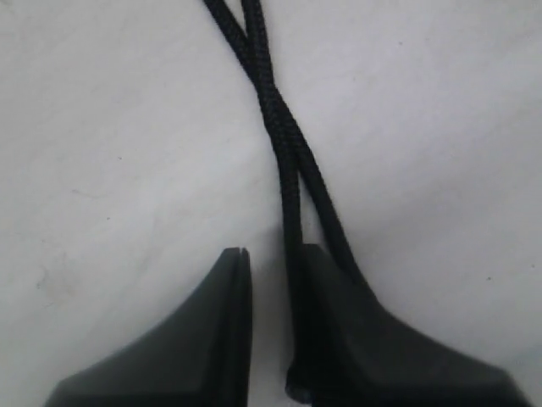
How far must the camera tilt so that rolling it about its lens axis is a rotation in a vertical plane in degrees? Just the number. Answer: 82
